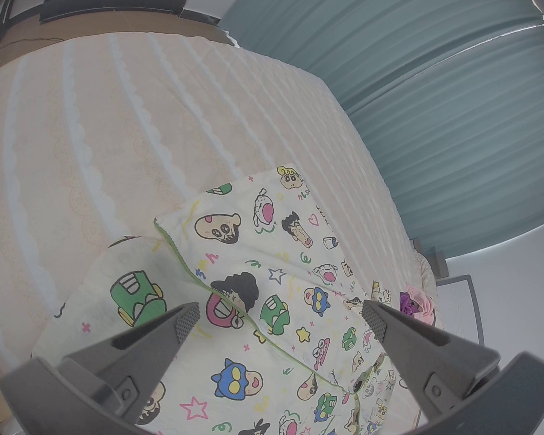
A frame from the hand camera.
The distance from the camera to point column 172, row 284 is 131 millimeters.
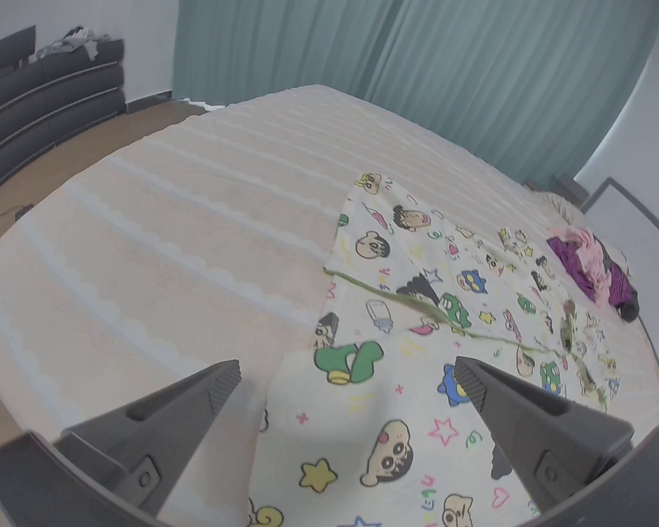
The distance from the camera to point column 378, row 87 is 1196 millimeters.
